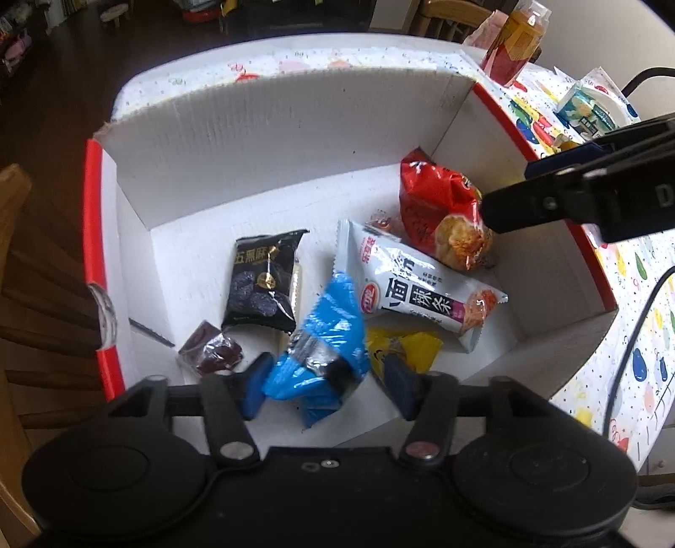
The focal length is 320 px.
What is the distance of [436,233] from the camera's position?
0.20 metres

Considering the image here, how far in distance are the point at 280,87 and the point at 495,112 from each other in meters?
0.16

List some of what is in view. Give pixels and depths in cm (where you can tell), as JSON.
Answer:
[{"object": "yellow packet", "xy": [404, 350]}, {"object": "white spicy-strip pack", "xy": [413, 286], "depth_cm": 19.3}, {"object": "red chip bag", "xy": [439, 210], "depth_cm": 19.2}, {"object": "brown candy", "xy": [211, 350], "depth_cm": 17.8}, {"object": "black packet", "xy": [261, 286], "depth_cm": 18.6}, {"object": "blurred blue packet", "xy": [324, 345], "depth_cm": 13.4}]

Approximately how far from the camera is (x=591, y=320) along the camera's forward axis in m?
0.16

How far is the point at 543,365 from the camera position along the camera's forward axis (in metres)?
0.16

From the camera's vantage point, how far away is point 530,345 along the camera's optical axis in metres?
0.21

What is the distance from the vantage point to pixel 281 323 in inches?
7.15

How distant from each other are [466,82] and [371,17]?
6.565ft

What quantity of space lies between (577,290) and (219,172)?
0.27 metres

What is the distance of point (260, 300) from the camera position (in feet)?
0.61

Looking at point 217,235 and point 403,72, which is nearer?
point 403,72

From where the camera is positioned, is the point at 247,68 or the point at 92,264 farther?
the point at 247,68

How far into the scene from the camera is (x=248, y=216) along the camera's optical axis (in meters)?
0.24

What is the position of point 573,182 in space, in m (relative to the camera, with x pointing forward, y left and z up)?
(0.078, -0.081, 0.035)

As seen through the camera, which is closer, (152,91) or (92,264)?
(92,264)

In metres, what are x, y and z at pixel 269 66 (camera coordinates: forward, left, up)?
(0.311, 0.076, 0.270)

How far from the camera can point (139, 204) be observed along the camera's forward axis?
7.41 inches

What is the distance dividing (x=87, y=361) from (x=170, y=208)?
0.36 m
